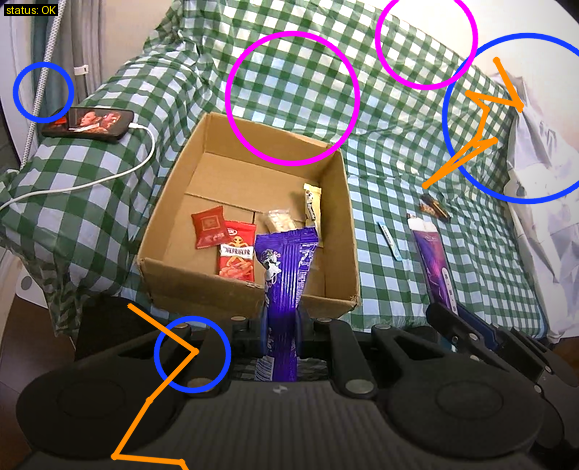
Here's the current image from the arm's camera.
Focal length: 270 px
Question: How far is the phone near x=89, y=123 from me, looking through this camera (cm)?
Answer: 31.2 centimetres.

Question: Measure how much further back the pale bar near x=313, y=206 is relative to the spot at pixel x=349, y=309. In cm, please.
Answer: 15.6 centimetres.

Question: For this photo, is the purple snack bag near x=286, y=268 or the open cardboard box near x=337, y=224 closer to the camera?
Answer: The purple snack bag.

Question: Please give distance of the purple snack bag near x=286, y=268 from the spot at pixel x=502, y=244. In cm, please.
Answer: 101.1 centimetres.

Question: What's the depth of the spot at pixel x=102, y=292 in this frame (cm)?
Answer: 32.3 centimetres.

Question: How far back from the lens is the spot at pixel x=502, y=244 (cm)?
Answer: 74.9 centimetres.

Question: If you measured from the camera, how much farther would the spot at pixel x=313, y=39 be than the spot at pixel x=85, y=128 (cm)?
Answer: 28.2 centimetres.

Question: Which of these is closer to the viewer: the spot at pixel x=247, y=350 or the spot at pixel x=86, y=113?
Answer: The spot at pixel x=247, y=350.

